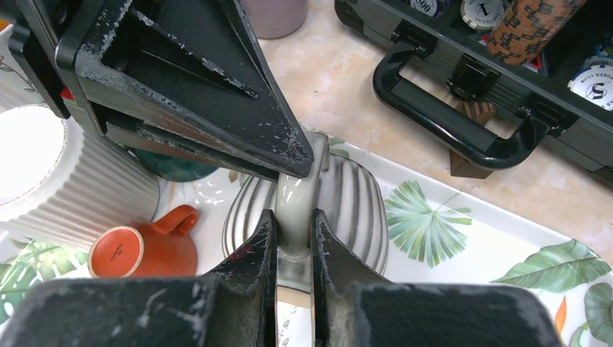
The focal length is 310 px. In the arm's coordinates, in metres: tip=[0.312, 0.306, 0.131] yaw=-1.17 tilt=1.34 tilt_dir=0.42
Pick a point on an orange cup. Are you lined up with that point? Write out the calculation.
Orange cup: pixel (149, 249)
Where the gripper would land if lowered vertically: (308, 264)
Error right in the image ~ -0.103 m
Error up in the image ~ 0.000 m
Image right, in the arm's axes = (cos(yaw), sin(yaw)) = (cos(-1.17), sin(-1.17)) = (0.390, -0.921)
Image up, in the arm's axes = (-sin(yaw), cos(yaw)) = (0.921, 0.390)
Move = error right * image right + error up * image up = -0.103 * (0.390, -0.921) + 0.000 * (0.921, 0.390) = (-0.040, 0.095) m
Goal = tip + move = (0.312, 0.306) + (-0.040, 0.095) = (0.272, 0.401) m
Length of the move = sqrt((-0.040)**2 + 0.095**2) = 0.103 m
Lined up (within 0.02 m)? 0.103 >= 0.02, so no
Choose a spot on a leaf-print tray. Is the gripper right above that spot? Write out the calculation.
Leaf-print tray: pixel (460, 242)
Where the gripper would land if lowered vertically: (308, 264)
Error right in the image ~ 0.120 m
Error up in the image ~ 0.015 m
Image right, in the arm's axes = (cos(yaw), sin(yaw)) = (cos(-1.17), sin(-1.17)) = (0.390, -0.921)
Image up, in the arm's axes = (-sin(yaw), cos(yaw)) = (0.921, 0.390)
Move = error right * image right + error up * image up = 0.120 * (0.390, -0.921) + 0.015 * (0.921, 0.390) = (0.061, -0.105) m
Goal = tip + move = (0.312, 0.306) + (0.061, -0.105) = (0.373, 0.201) m
Length of the move = sqrt(0.061**2 + (-0.105)**2) = 0.121 m
Lined up (within 0.02 m)? 0.121 >= 0.02, so no
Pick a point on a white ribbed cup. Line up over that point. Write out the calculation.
White ribbed cup: pixel (95, 194)
Where the gripper would land if lowered vertically: (308, 264)
Error right in the image ~ -0.140 m
Error up in the image ~ 0.032 m
Image right, in the arm's axes = (cos(yaw), sin(yaw)) = (cos(-1.17), sin(-1.17)) = (0.390, -0.921)
Image up, in the arm's axes = (-sin(yaw), cos(yaw)) = (0.921, 0.390)
Move = error right * image right + error up * image up = -0.140 * (0.390, -0.921) + 0.032 * (0.921, 0.390) = (-0.025, 0.141) m
Goal = tip + move = (0.312, 0.306) + (-0.025, 0.141) = (0.287, 0.447) m
Length of the move = sqrt((-0.025)**2 + 0.141**2) = 0.143 m
Already lined up (within 0.02 m)? 0.143 >= 0.02, so no
